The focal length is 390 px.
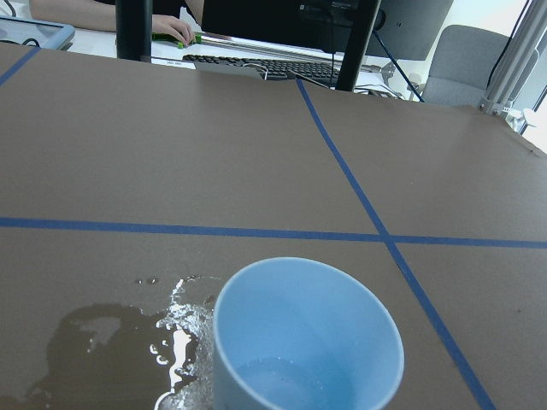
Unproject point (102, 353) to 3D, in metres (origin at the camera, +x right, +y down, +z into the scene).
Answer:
(-0.095, 0.083, 0.219)

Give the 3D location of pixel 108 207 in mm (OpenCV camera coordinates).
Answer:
(-134, 4, 319)

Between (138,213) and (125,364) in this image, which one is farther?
(138,213)

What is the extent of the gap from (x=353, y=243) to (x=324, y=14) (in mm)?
569

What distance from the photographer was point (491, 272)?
35.1 cm

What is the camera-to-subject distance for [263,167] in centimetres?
42.1

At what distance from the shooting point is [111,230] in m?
0.299

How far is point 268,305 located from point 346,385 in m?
0.052

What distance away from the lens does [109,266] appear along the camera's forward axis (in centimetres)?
27.0

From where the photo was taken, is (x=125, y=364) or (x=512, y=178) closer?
(x=125, y=364)

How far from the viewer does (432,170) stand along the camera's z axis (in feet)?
1.635

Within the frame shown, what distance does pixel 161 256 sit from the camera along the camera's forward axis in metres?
0.287

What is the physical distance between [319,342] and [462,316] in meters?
0.156

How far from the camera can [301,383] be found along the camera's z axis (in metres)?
0.210

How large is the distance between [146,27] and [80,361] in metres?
0.758

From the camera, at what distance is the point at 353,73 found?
0.748 m

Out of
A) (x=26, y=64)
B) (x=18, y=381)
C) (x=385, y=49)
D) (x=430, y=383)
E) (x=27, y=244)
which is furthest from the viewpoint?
(x=385, y=49)

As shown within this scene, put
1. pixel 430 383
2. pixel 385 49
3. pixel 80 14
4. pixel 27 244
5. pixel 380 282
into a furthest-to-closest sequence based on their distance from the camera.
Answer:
pixel 80 14 → pixel 385 49 → pixel 380 282 → pixel 27 244 → pixel 430 383

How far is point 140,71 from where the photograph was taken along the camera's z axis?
58.0 centimetres

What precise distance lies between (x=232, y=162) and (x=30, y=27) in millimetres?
743

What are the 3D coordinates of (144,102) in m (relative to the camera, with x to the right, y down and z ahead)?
(-0.162, -0.126, 0.492)

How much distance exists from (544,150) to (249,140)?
19.98 inches

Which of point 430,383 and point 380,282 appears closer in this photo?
point 430,383
